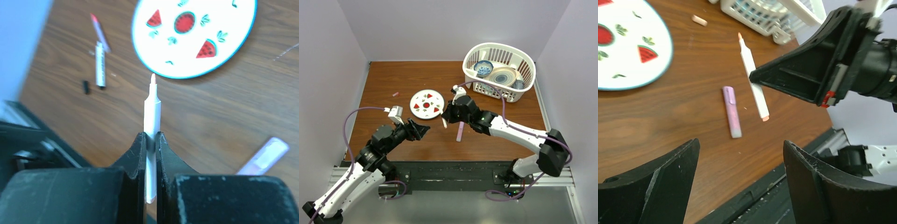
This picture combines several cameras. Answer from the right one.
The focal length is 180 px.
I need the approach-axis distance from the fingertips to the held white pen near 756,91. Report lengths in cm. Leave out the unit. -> 9.1
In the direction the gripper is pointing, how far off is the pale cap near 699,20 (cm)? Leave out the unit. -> 36.5
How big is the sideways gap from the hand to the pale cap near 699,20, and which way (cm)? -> left: 10.9
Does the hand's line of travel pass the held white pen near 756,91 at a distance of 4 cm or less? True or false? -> true
